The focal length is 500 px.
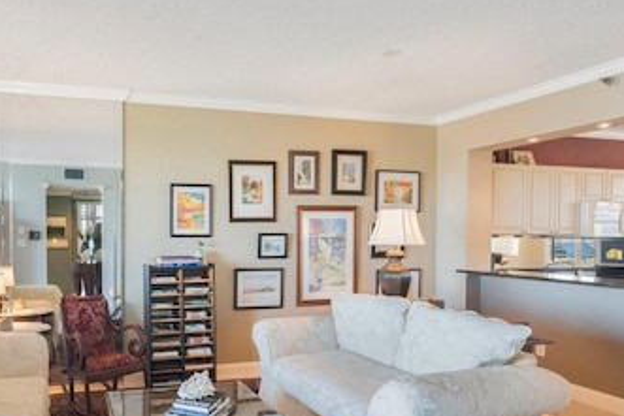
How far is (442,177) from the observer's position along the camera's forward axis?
222 inches

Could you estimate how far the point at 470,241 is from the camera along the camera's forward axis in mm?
5376

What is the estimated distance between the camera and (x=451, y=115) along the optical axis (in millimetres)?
5527

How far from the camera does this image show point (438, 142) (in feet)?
18.7

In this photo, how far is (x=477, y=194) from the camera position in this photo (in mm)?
5426

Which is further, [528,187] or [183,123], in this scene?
[528,187]

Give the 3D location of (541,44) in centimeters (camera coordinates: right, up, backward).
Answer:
(141, 104, -373)

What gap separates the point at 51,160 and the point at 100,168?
0.43 m

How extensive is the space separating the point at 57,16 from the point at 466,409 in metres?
2.93

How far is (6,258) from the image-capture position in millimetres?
3825

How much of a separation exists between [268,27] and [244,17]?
0.20 meters

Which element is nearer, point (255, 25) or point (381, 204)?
point (255, 25)

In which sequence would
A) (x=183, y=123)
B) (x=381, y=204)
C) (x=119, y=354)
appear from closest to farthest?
1. (x=119, y=354)
2. (x=183, y=123)
3. (x=381, y=204)

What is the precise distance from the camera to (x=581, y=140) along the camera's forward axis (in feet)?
22.2

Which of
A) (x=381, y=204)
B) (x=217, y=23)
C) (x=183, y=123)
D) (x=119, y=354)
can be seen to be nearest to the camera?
(x=217, y=23)

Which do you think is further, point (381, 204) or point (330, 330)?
point (381, 204)

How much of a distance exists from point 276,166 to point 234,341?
171 cm

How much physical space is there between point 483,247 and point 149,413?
3.94 metres

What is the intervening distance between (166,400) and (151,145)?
244 cm

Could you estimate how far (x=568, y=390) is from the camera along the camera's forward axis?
9.02 ft

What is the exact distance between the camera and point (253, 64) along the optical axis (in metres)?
3.72

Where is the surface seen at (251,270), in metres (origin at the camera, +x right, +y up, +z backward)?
(-0.60, -0.59, -4.70)

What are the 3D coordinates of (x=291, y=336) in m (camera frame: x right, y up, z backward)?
(-0.17, -0.90, -3.50)
